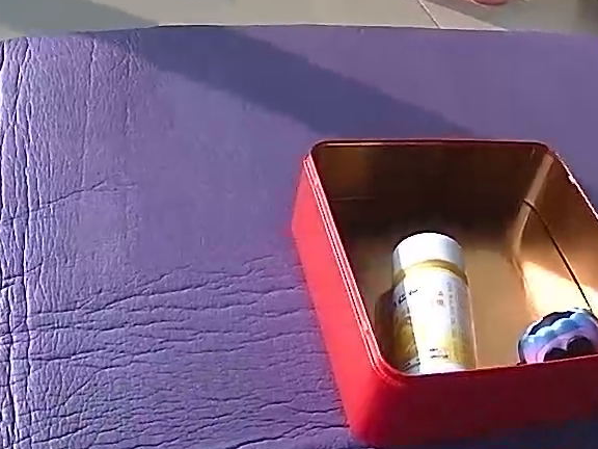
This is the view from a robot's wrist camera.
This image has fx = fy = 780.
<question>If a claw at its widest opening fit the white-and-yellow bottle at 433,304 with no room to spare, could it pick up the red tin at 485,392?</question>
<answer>No.</answer>
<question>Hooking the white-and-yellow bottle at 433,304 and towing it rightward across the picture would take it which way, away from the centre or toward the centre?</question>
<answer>Away from the centre.</answer>
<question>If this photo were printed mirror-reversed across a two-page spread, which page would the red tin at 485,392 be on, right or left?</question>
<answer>Left.</answer>
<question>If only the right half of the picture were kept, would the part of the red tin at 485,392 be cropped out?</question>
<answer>No.</answer>
